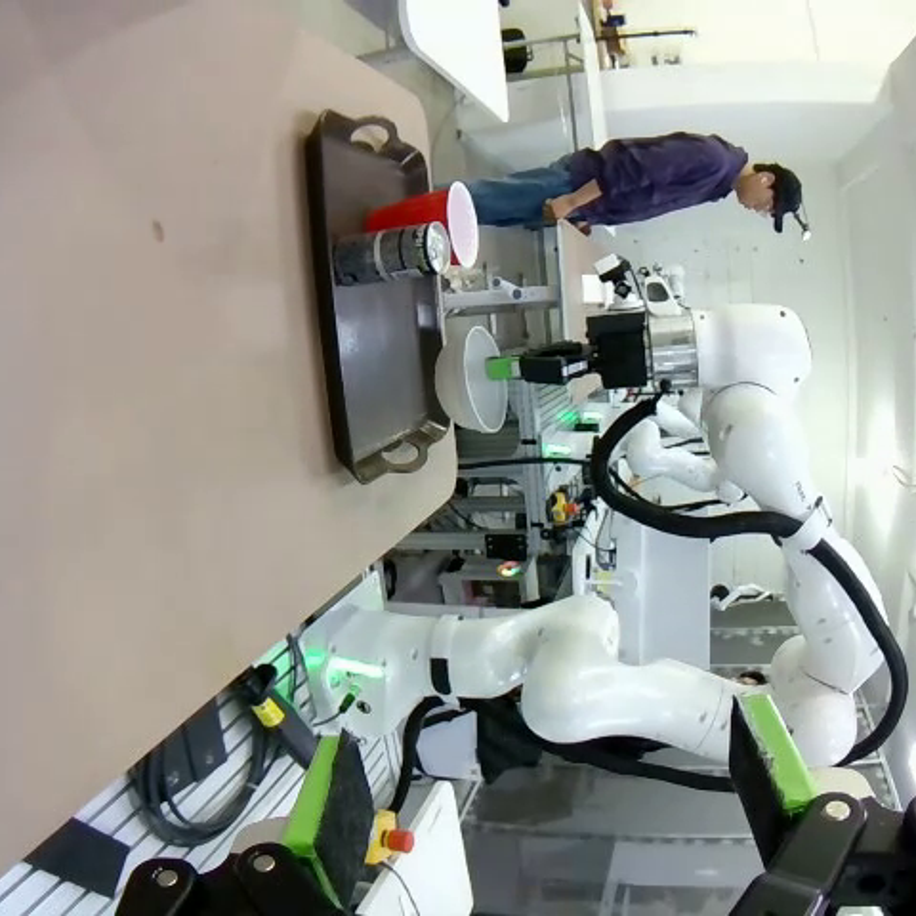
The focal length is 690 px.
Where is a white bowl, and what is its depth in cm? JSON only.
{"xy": [462, 373], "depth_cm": 73.6}
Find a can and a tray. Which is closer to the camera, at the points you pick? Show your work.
Can: pixel (407, 252), depth ~ 62.9 cm
Tray: pixel (382, 329), depth ~ 78.8 cm
Comparison: 62.9 < 78.8
Answer: can
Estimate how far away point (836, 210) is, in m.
3.90
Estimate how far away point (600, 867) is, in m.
2.89
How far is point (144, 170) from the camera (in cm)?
41.0
